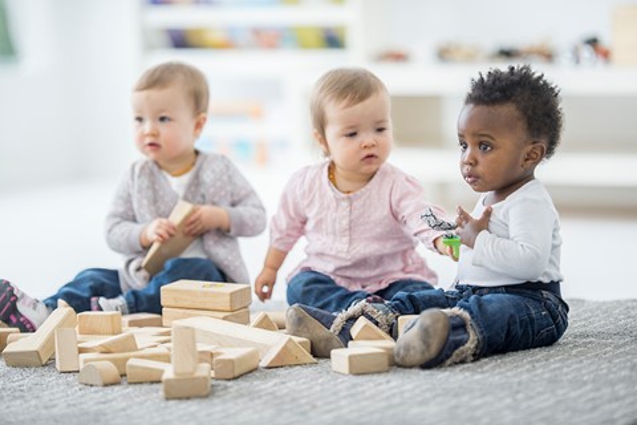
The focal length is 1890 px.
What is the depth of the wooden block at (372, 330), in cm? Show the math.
Edge pixels: (352, 338), (392, 338)
Real span ≈ 6.1 cm
Span in the image = 392 - 352 = 40 px
Distance = focal length * real span / span in the image = 1890 * 6.1 / 40 = 288.2 cm
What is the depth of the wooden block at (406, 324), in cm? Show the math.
Edge pixels: (415, 314), (398, 336)
Real span ≈ 4.1 cm
Span in the image = sqrt((415 - 398)^2 + (336 - 314)^2) = 28 px
Distance = focal length * real span / span in the image = 1890 * 4.1 / 28 = 276.7 cm
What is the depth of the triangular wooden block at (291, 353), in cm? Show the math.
Edge pixels: (259, 365), (315, 359)
Real span ≈ 8.4 cm
Span in the image = sqrt((315 - 259)^2 + (365 - 359)^2) = 56 px
Distance = focal length * real span / span in the image = 1890 * 8.4 / 56 = 283.5 cm
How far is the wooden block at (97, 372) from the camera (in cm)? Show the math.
Edge pixels: (78, 374), (120, 374)
Real span ≈ 6.0 cm
Span in the image = 120 - 78 = 42 px
Distance = focal length * real span / span in the image = 1890 * 6.0 / 42 = 270.0 cm
